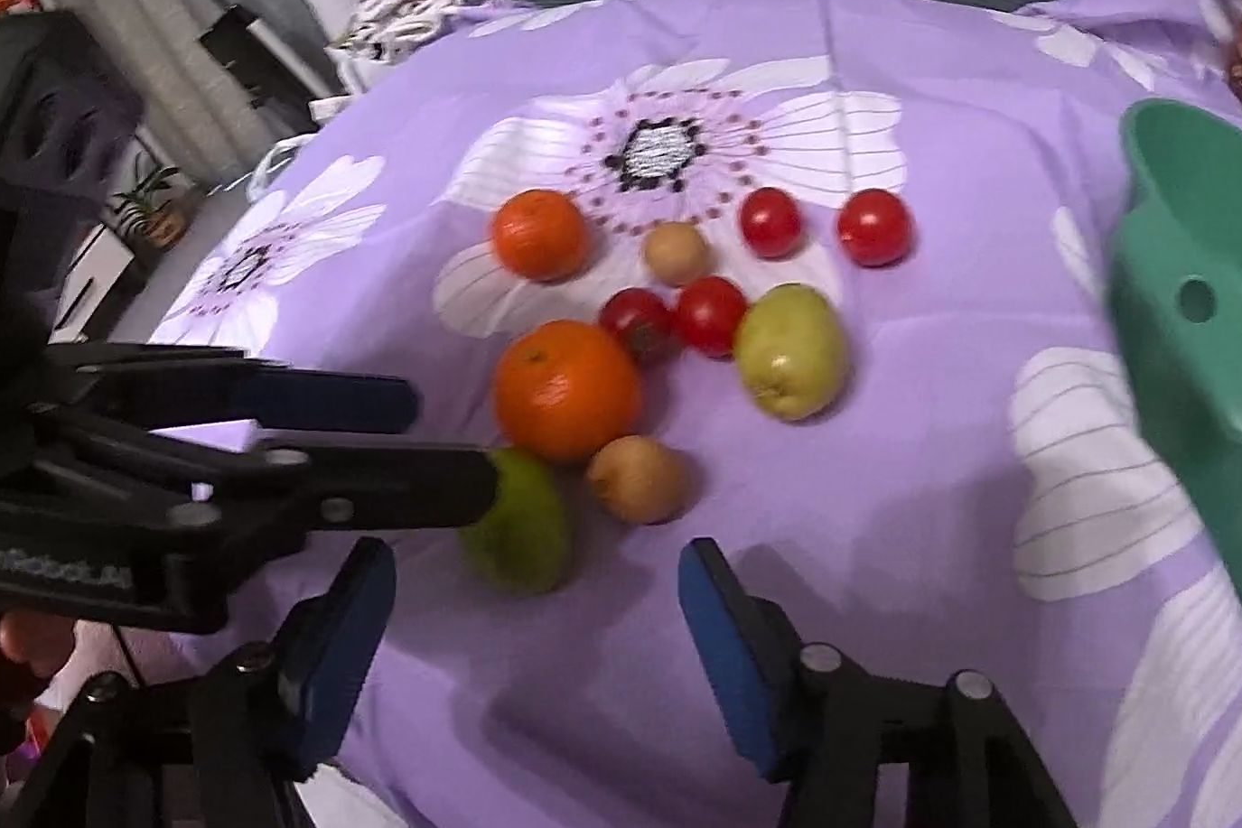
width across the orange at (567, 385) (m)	0.042
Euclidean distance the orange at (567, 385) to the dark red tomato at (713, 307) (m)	0.058
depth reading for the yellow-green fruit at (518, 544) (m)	0.140
